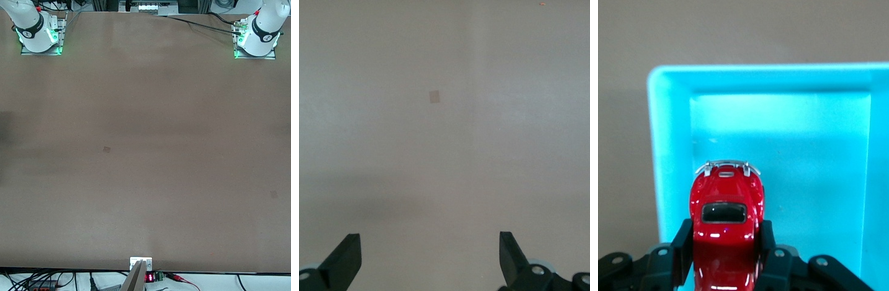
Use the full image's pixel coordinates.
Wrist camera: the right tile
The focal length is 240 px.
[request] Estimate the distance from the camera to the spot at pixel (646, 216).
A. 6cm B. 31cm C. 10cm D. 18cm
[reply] B
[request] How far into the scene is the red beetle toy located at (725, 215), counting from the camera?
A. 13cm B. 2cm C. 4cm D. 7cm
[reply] A
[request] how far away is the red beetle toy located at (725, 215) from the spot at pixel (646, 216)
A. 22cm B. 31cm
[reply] A
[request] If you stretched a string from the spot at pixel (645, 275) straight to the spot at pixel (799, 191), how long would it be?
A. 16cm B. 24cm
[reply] B
